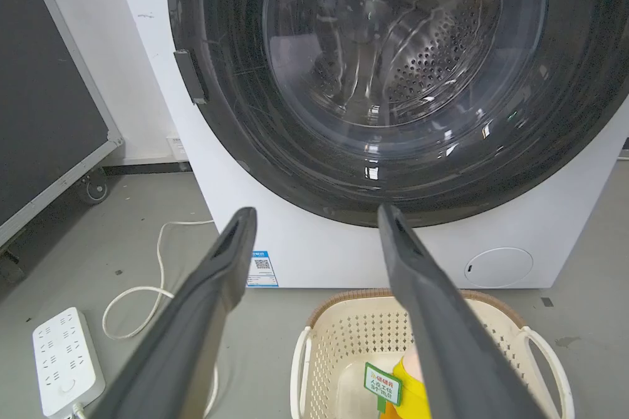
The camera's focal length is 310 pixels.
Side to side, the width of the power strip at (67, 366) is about 11 cm.
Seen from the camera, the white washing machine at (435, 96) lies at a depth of 41 cm.
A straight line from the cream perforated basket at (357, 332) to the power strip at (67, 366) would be 55 cm long.
